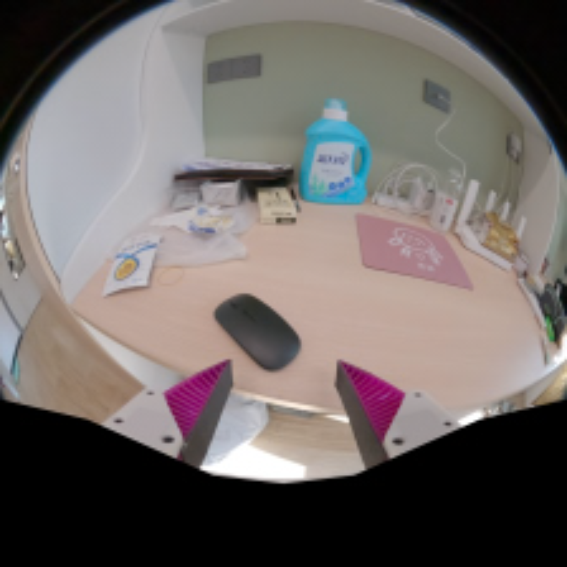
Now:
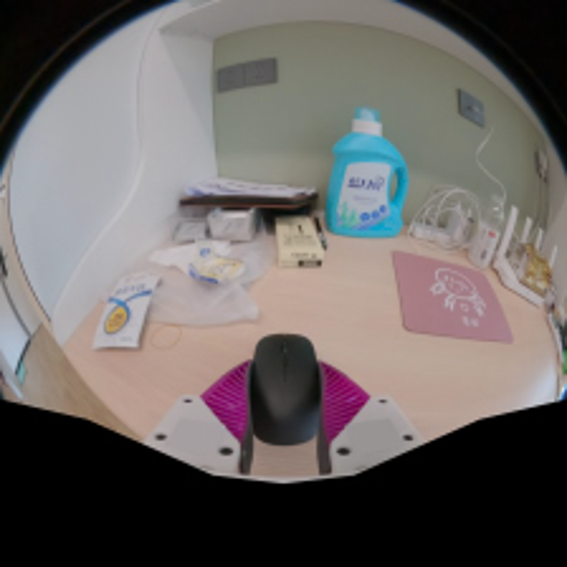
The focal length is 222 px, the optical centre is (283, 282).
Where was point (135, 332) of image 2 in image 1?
[145, 274]
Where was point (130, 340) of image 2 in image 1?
[141, 280]
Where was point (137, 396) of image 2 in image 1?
[148, 321]
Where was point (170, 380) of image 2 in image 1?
[177, 305]
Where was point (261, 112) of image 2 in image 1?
[246, 101]
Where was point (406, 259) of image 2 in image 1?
[368, 220]
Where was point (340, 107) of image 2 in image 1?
[314, 97]
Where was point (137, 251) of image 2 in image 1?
[138, 218]
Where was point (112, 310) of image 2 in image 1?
[121, 262]
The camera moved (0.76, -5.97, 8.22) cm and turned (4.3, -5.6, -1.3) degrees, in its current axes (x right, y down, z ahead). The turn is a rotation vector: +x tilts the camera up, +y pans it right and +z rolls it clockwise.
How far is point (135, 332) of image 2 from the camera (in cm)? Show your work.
Match in image 1: (145, 274)
Lens distortion: too large to triangulate
Depth ≈ 23.4 cm
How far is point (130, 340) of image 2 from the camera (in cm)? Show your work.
Match in image 1: (141, 280)
Lens distortion: too large to triangulate
Depth ≈ 22.6 cm
